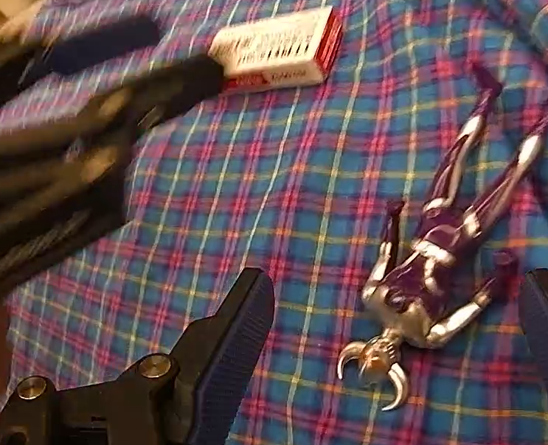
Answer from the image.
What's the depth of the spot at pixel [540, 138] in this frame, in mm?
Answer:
125 millimetres
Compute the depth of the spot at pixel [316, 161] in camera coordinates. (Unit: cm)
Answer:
18.1 centimetres
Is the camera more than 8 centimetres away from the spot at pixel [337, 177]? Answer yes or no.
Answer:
yes
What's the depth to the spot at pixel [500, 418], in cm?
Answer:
11.3 centimetres
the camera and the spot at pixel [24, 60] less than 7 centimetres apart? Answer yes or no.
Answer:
no
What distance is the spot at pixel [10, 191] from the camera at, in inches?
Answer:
4.1 inches
